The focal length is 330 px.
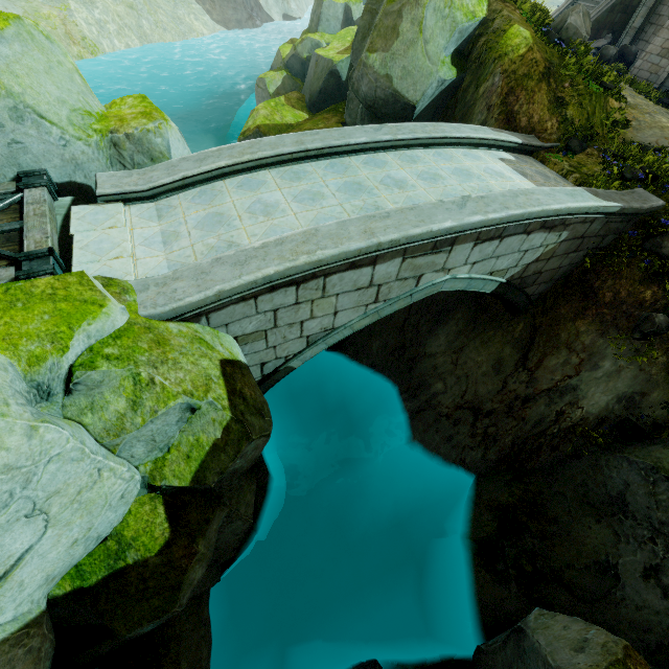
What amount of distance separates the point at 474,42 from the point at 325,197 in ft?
29.0

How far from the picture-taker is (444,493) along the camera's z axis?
475 inches

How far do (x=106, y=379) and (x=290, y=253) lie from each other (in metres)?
2.78

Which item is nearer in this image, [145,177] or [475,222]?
[475,222]

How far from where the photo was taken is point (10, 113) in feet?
18.6

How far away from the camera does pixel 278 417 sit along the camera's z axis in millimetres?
13484

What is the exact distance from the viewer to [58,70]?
6270mm

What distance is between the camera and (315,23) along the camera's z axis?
23219mm

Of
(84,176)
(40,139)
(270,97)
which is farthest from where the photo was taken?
(270,97)

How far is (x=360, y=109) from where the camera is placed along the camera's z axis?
12.1m

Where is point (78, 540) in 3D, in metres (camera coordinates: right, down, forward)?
(-2.84, 2.29, 3.71)

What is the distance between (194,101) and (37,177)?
135 ft

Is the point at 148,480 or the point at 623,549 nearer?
the point at 148,480

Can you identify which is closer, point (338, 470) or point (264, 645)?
point (264, 645)

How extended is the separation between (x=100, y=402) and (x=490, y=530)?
10.8 m

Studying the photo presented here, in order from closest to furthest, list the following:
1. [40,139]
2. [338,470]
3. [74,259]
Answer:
1. [74,259]
2. [40,139]
3. [338,470]

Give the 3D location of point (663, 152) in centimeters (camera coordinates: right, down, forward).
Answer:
(1003, -556, 1020)

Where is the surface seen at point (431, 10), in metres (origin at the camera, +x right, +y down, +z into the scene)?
(2.74, -9.16, 9.47)

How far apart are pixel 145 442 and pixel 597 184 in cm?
1084

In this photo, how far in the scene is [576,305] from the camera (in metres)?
9.32

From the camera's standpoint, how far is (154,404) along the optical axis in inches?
157

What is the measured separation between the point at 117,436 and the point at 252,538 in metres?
7.48

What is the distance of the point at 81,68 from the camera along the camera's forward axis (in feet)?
105
